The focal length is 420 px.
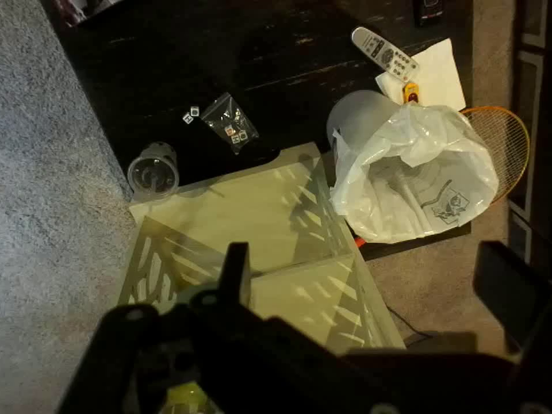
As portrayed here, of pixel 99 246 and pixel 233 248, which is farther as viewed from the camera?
pixel 99 246

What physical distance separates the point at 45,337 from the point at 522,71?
1.945 metres

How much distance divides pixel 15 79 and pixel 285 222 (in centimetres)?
88.3

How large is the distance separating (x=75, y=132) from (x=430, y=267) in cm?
134.5

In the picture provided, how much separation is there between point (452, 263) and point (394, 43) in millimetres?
1060

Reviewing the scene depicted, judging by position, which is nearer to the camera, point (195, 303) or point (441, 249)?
point (195, 303)

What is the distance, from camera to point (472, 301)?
1.760 m

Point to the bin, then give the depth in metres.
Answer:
[419, 178], 0.809 metres

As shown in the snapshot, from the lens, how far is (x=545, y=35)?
1.153 metres

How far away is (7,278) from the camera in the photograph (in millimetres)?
1523

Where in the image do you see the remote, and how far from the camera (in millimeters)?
(384, 54), 853 millimeters

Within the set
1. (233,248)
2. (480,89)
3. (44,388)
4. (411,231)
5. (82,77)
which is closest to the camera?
(233,248)

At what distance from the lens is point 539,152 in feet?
4.282

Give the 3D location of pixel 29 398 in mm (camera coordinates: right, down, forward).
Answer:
(-1050, 817, 1817)

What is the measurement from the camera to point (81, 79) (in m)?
0.836

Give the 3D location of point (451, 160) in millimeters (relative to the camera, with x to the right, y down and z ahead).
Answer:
(310, -83, 738)

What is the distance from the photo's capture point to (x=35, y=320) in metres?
1.622

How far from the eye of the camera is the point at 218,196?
898mm

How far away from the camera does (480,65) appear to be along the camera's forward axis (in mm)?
1321
